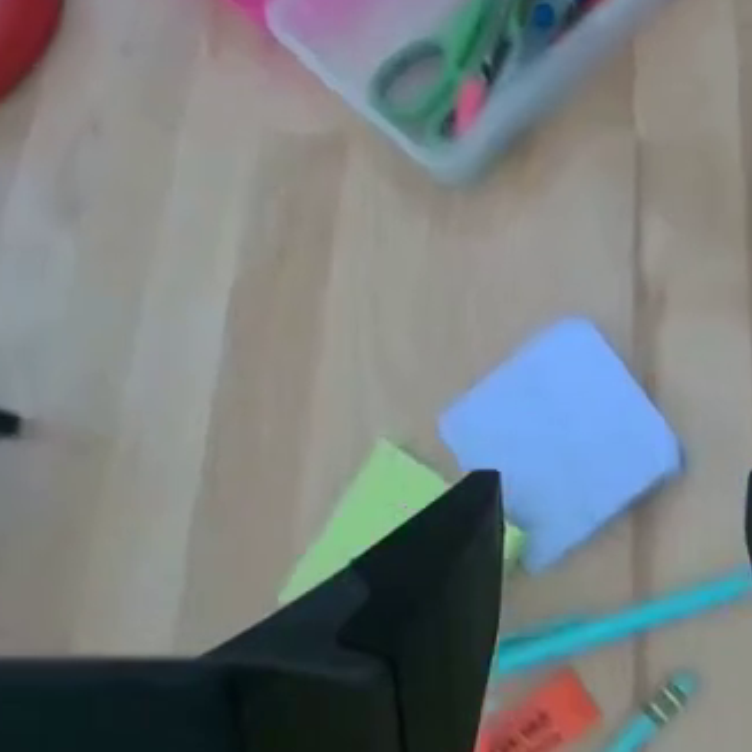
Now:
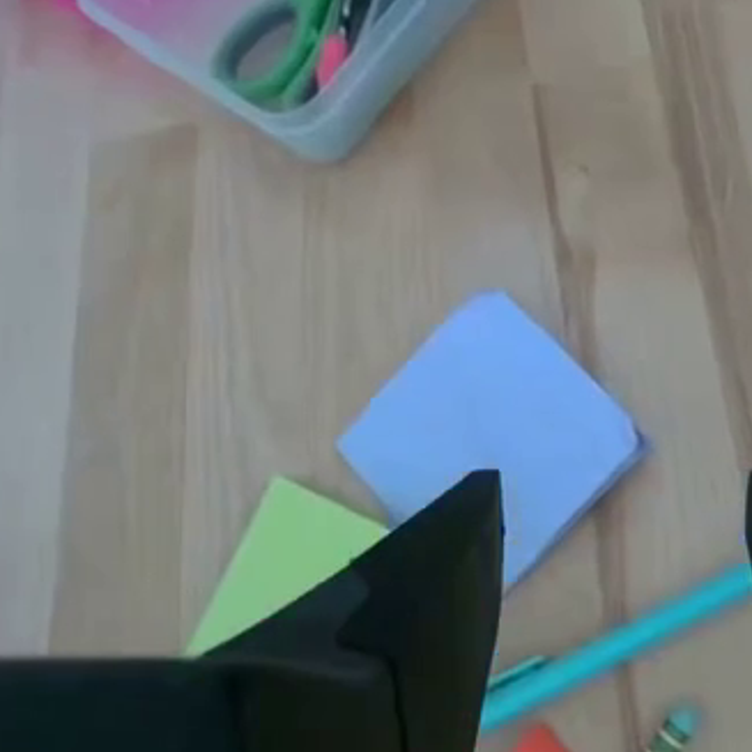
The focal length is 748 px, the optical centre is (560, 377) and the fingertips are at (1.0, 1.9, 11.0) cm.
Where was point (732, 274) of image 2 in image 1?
out of view
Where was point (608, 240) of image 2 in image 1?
[679, 286]
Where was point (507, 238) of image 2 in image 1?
[595, 272]
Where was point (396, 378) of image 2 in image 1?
[491, 376]
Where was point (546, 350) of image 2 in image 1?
[615, 373]
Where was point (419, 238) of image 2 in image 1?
[524, 261]
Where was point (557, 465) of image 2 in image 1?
[611, 467]
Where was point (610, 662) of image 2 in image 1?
[631, 630]
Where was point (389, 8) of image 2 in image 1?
[526, 66]
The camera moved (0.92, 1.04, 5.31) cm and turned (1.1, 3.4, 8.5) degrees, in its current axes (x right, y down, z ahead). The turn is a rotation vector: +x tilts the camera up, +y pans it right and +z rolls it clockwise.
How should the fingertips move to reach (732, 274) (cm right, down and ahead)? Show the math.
In image 1: out of view, so can't triangulate
Depth ~ 24.8 cm
Right of the camera = (x - centre x) * depth / focal length = (732 - 560) * 24.8 / 748 = 5.7 cm
Down from the camera = (y - centre y) * depth / focal length = (274 - 377) * 24.8 / 748 = -3.4 cm
From the fingertips = (right, down, depth) - fingertips = (5.7, -3.4, 24.8) - (1.0, 1.9, 11.0) = (4.7, -5.3, 13.8) cm
Between the fingers? no
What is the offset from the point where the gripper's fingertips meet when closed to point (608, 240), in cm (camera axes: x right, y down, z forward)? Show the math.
In image 1: (679, 286)
Lens distortion: small
With the camera's turn undone = (679, 286) rotated by (-1.1, -3.4, -8.5) degrees = (620, 288)
Shift in y = 288 - 240 = 48 px
Pixels from centre = 288 - 377 = -89 px
Depth = (focal length * move down - pixels from centre * move ahead) / shift = (748 * 1.04 - (-89) * 5.31) / 48 = (777.92 - (-472.59)) / 48 = 1250.51 / 48 = 26.1 cm
Right of the camera = (x - centre x) * depth / focal length = (608 - 560) * 26.1 / 748 = 1.7 cm
Down from the camera = (y - centre y) * depth / focal length = (240 - 377) * 26.1 / 748 = -4.8 cm
From the fingertips = (right, down, depth) - fingertips = (1.7, -4.8, 26.1) - (1.0, 1.9, 11.0) = (0.7, -6.7, 15.1) cm
Between the fingers? no
